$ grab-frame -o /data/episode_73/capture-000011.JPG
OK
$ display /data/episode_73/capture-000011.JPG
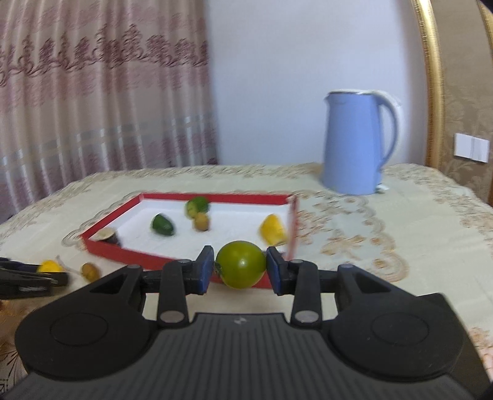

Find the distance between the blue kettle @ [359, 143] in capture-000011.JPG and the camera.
0.431 metres.

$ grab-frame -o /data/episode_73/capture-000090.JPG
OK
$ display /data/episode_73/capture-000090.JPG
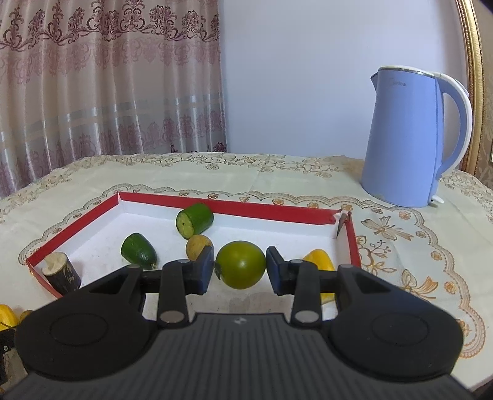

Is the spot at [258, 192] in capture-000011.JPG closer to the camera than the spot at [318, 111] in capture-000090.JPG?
Yes.

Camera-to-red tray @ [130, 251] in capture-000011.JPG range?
0.266 metres.

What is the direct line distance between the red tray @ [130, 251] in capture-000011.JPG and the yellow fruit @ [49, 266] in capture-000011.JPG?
0.123 metres.

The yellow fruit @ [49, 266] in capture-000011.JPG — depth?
0.214 metres.

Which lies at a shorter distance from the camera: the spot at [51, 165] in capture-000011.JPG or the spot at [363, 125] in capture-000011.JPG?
The spot at [363, 125] in capture-000011.JPG.

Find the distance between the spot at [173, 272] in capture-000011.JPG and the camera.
0.083 metres.

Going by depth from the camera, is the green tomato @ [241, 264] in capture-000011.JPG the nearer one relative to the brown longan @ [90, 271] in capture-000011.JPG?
Yes.

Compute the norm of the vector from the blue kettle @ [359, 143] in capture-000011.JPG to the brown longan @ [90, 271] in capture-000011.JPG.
0.530 metres.

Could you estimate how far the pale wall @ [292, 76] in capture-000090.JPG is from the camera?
1.015 metres.

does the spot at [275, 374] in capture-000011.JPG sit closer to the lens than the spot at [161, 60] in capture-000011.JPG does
Yes.

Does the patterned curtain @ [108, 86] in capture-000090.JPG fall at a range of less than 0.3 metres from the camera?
No.

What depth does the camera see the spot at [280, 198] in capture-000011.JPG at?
0.396 metres.

